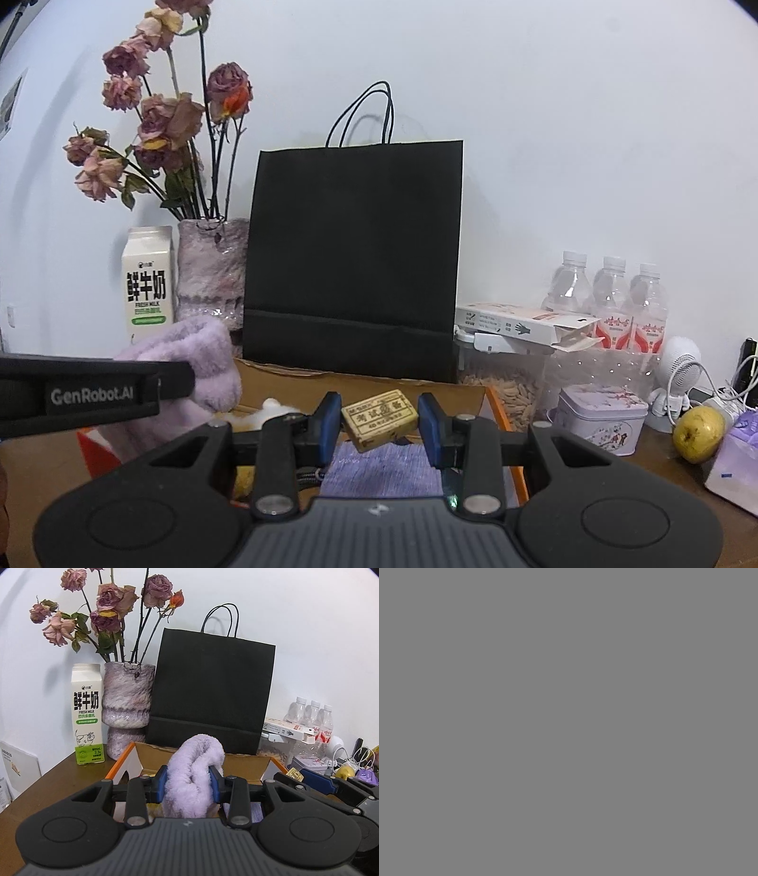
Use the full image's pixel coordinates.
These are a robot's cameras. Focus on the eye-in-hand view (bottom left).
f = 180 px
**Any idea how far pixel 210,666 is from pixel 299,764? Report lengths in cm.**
I get 34.2 centimeters.

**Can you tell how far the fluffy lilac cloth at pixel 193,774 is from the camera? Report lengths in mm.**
About 127 millimeters.

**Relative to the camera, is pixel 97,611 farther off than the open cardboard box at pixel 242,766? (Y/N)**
N.

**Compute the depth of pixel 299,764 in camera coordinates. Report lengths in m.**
The depth is 0.400 meters.

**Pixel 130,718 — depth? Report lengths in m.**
The camera is 0.373 meters from pixel 130,718.

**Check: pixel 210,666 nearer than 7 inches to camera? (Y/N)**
N.

